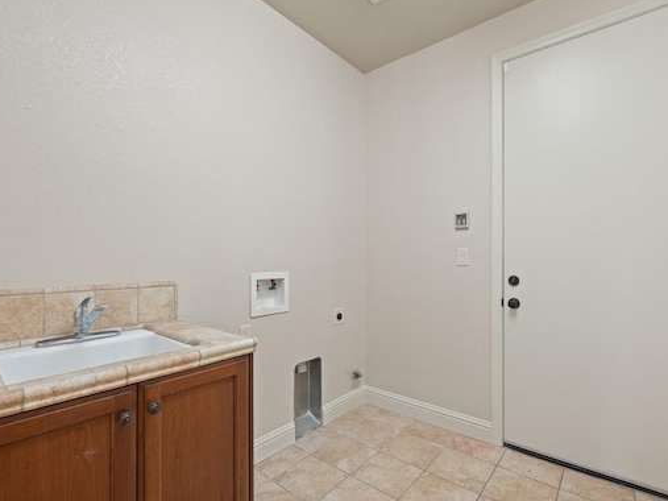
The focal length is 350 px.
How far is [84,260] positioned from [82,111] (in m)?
0.59

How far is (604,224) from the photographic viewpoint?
1809mm

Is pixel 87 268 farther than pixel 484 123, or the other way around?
pixel 484 123

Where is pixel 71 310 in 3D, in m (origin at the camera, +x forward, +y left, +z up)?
(1.36, 1.00, -0.23)

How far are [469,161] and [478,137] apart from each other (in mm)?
153

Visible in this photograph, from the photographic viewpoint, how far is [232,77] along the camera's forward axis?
1.93 m

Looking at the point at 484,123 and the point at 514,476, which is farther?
the point at 484,123

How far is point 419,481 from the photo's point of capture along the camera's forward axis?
5.92 ft

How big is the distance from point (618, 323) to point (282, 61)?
238cm

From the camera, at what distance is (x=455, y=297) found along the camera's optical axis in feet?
7.68

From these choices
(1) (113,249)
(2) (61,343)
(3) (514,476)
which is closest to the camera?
(2) (61,343)

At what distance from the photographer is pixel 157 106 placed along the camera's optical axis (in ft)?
5.35

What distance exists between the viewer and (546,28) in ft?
6.57

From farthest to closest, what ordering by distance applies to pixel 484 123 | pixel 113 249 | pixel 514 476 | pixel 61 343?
1. pixel 484 123
2. pixel 514 476
3. pixel 113 249
4. pixel 61 343

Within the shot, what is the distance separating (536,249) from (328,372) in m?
1.56

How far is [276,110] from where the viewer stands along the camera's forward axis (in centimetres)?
216

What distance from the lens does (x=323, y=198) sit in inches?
97.5

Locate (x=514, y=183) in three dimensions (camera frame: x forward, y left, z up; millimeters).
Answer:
(2094, -1078, 396)

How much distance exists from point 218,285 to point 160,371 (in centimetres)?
86

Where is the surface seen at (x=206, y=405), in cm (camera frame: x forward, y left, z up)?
(113, 41, -50)

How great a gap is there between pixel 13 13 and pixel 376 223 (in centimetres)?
219

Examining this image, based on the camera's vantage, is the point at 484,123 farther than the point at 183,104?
Yes

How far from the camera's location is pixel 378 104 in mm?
2768
